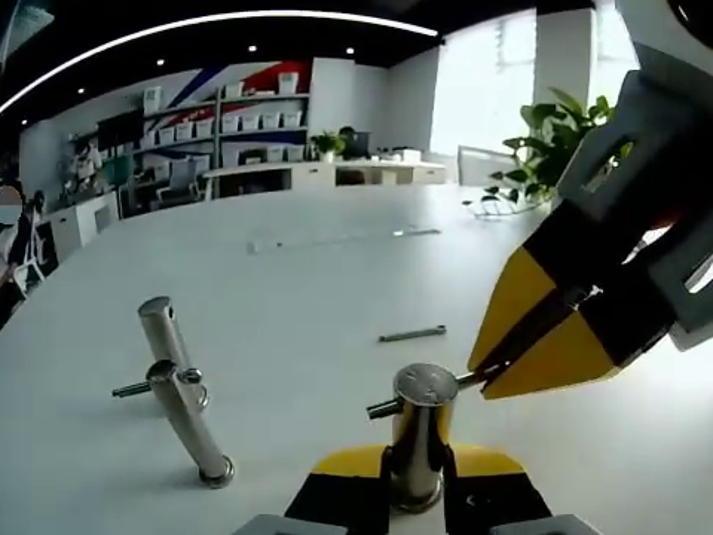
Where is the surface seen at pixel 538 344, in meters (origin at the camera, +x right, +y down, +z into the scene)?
(0.054, 0.022, 0.081)

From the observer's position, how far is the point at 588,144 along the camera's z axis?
82mm

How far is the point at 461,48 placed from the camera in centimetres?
326.0

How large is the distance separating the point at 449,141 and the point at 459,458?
4.207 metres

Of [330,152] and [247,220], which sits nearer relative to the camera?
[247,220]

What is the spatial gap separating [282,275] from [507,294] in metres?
0.268

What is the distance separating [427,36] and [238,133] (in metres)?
3.058

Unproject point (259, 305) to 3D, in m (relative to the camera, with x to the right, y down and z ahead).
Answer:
(-0.086, 0.031, 0.268)

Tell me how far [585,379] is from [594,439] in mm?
102

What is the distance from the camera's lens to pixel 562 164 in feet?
1.876

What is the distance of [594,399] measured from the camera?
144mm

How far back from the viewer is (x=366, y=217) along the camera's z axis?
58.7 centimetres

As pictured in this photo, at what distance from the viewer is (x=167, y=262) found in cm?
39.0

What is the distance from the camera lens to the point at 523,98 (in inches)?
101.20

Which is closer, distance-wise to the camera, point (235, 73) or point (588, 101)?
point (588, 101)

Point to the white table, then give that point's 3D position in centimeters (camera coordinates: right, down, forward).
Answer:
(627,480), at (13.1, 10.3, 8.4)

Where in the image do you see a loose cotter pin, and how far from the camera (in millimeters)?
(412, 333), 220 millimeters

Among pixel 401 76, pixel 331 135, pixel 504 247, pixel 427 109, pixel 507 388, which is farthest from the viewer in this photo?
pixel 401 76

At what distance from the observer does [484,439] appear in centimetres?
13.1

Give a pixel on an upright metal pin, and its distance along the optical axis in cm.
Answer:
[422, 416], 8.3 cm
